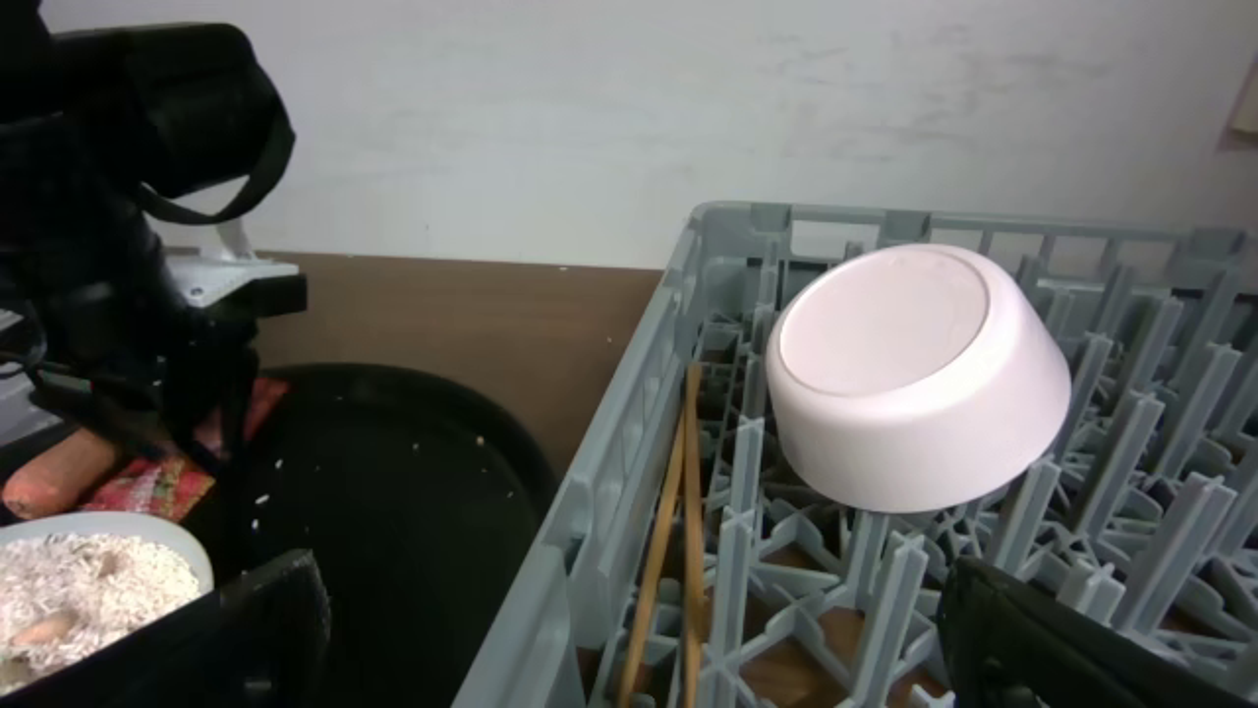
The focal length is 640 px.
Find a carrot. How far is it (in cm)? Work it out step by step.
Location: (59, 474)
Endpoints: (45, 453), (76, 501)
Apparent size = sqrt((76 - 45)^2 + (501 - 453)^2) = 57 px
True size ≈ 3.2 cm
Depth = focal length * true size / apparent size = 640 * 3.2 / 57 = 35.9 cm
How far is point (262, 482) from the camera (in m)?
0.366
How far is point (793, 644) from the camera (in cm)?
26.8
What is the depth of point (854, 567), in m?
0.275
